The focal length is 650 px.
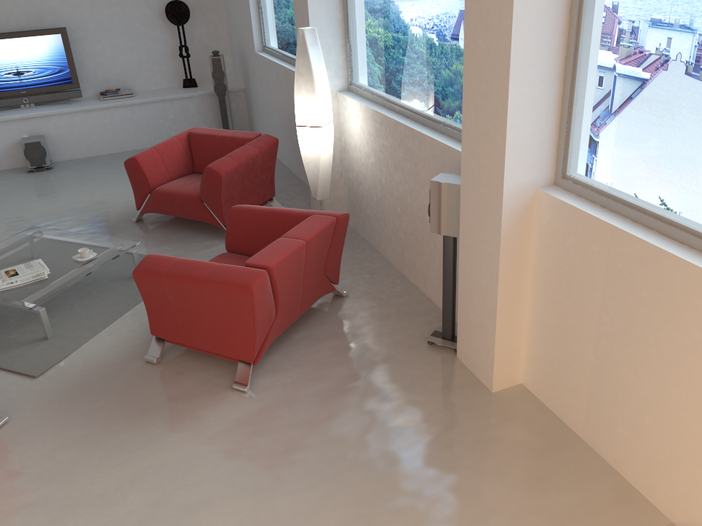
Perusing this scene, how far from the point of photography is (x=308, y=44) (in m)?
4.88

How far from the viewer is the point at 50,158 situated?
8353 millimetres

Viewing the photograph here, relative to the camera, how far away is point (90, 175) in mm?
7782

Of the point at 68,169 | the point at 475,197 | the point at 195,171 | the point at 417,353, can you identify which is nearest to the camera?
the point at 475,197

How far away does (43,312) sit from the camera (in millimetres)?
4385

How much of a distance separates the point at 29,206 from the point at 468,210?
5.34 m

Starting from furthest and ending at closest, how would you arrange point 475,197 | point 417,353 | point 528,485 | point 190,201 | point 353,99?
1. point 190,201
2. point 353,99
3. point 417,353
4. point 475,197
5. point 528,485

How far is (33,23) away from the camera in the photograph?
821 cm

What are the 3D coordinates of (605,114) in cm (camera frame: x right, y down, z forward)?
(113, -66, 285)

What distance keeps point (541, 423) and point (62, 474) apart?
2.50 m

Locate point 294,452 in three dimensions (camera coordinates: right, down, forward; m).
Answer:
(-0.29, 0.98, 3.34)

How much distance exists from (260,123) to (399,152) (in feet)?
13.9

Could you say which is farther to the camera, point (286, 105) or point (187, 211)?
point (286, 105)

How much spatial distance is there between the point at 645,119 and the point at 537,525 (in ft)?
5.91

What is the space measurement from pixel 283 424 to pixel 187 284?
979mm

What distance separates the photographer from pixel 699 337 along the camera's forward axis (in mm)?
2459

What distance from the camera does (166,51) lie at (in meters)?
8.93

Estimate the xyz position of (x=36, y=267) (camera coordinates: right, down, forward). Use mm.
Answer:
(-2322, 32, 4774)

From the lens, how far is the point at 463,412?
3.55m

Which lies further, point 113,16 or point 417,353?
point 113,16

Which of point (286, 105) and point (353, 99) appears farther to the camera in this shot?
point (286, 105)

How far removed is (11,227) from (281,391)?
4.09m

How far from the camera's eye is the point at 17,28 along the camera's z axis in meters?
8.17
